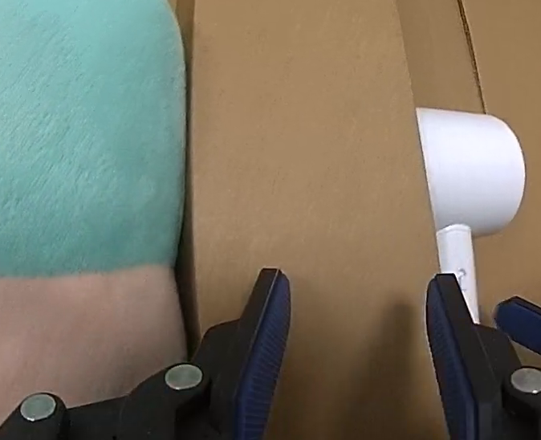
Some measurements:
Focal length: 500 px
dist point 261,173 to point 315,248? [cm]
2.6 cm or so.
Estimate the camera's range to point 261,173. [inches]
The camera is 5.5 in from point 261,173.
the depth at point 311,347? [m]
About 0.133 m from the camera.
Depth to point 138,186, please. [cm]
Maybe 11.3 cm.
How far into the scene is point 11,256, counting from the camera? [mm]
Roughly 93 mm from the viewpoint.
